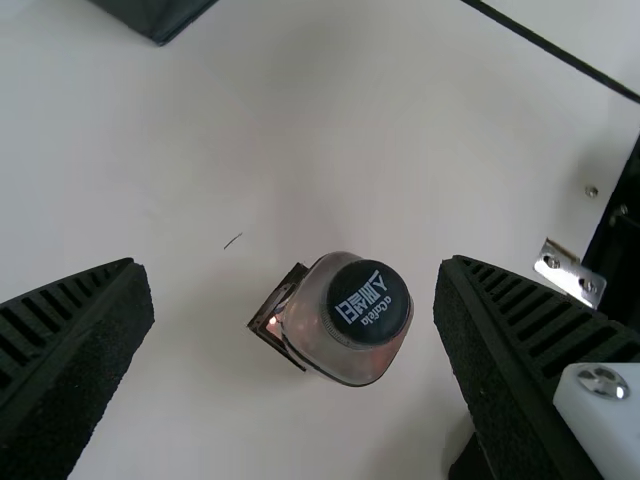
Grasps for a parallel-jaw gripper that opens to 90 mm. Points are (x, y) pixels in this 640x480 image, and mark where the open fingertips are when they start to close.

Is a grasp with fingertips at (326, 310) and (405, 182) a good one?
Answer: No

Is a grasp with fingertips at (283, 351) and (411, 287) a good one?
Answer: Yes

